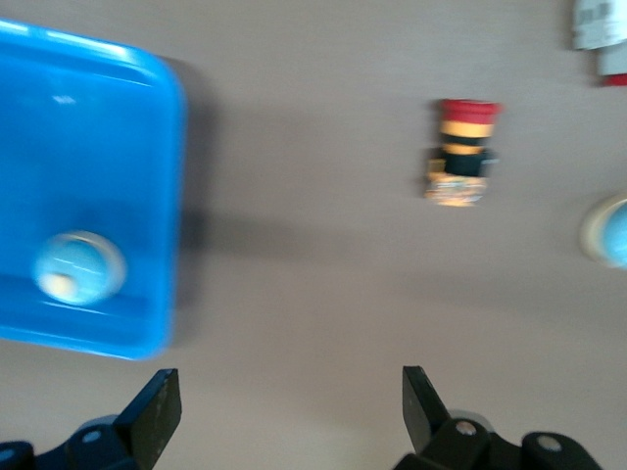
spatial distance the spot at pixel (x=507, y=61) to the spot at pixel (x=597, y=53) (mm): 64
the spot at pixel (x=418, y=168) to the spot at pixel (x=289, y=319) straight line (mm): 181
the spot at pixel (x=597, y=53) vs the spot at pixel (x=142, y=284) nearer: spot at pixel (x=597, y=53)
